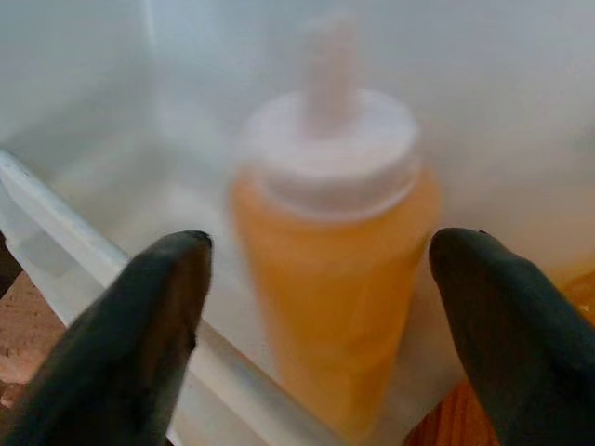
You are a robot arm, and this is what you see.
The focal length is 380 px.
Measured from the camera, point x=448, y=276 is 3.5in away.
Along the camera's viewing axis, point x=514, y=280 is 2.7in out.
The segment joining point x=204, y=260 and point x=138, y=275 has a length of 0.8in.
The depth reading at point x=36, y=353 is 11.3in.
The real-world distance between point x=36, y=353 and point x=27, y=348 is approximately 0.4in.
